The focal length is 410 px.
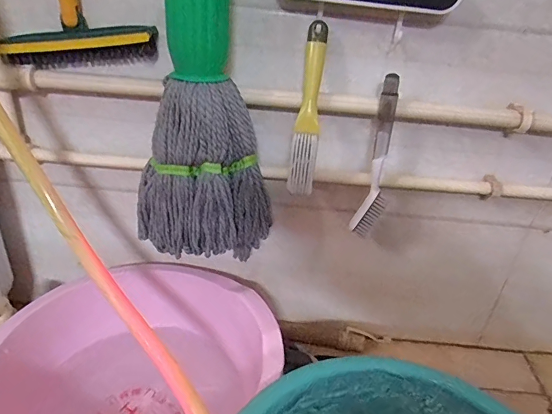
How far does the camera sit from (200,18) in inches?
18.56

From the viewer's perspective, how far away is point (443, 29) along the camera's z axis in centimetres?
54.9

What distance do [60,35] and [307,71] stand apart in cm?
33.7

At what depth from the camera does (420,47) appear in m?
0.569

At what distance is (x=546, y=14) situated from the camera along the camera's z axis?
1.753 feet

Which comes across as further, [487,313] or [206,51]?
[487,313]

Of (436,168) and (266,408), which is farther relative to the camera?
(436,168)

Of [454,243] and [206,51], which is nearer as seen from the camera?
[206,51]

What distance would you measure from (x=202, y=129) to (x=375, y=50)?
0.266m

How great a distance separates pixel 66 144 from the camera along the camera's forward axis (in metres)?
0.657

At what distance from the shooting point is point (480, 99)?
603 mm

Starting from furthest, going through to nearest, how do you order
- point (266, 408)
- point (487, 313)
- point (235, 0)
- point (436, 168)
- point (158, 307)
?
point (487, 313), point (158, 307), point (436, 168), point (235, 0), point (266, 408)

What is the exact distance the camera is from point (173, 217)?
0.570 m

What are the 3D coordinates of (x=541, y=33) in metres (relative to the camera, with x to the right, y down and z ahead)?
(0.363, -0.238, 0.562)

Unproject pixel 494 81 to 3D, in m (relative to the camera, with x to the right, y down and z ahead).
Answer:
(0.313, -0.180, 0.590)

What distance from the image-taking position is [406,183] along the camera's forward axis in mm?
652

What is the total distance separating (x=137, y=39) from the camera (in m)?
0.532

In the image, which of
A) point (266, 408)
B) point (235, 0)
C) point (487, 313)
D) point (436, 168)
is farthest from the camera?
point (487, 313)

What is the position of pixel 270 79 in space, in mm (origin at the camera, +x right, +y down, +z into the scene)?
(-8, -183, 590)

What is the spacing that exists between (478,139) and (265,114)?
1.074 feet

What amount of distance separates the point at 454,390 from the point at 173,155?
47.2 centimetres

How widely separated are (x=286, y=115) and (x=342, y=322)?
0.425 metres

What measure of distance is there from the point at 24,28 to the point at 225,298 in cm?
48.8
